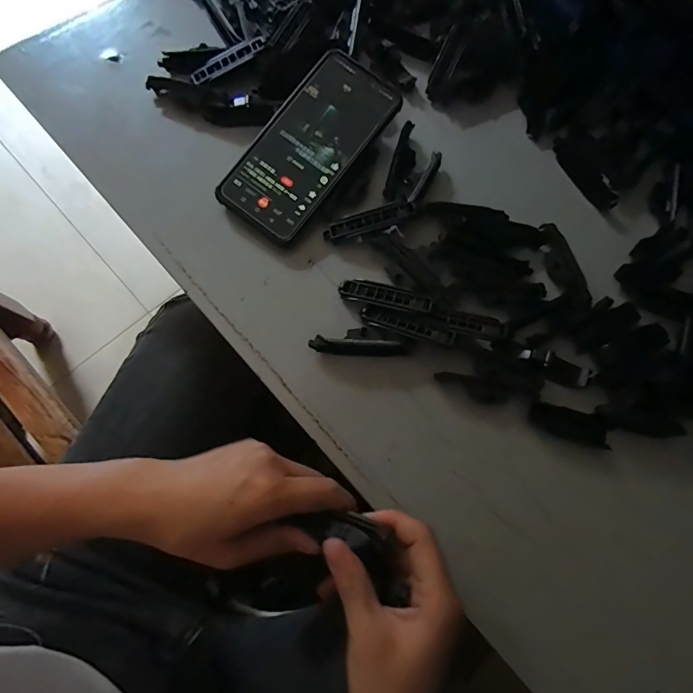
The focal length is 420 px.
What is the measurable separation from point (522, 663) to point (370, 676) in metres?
0.116

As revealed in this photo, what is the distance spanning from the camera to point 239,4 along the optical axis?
41.3 cm

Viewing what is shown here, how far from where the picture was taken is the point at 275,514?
0.813 feet

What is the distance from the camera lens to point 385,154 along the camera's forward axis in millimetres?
387

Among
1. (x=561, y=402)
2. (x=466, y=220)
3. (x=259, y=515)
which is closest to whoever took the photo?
(x=259, y=515)

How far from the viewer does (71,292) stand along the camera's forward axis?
1.018m

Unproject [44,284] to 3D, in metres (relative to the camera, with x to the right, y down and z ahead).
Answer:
(-0.722, -0.148, 1.001)

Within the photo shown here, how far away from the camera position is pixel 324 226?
35.9cm

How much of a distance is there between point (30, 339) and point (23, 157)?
512mm

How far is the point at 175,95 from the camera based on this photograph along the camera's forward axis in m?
0.394

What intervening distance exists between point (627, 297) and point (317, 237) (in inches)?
10.50

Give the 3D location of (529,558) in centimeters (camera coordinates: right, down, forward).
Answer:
(13.0, 15.0, 29.6)

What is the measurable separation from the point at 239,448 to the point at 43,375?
0.807 m

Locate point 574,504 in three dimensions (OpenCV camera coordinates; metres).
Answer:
(0.169, 0.117, 0.310)

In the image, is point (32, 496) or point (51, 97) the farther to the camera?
point (51, 97)

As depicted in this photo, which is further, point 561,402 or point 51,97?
point 51,97

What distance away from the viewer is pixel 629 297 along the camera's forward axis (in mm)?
352

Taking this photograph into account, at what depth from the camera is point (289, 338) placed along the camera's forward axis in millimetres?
336

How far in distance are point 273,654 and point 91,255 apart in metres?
0.984

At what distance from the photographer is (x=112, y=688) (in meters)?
0.294

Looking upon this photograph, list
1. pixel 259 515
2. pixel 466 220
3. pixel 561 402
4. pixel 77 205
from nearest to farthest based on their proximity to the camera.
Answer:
pixel 259 515, pixel 561 402, pixel 466 220, pixel 77 205

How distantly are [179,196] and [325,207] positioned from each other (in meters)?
0.128

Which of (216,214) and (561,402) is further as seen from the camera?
(216,214)
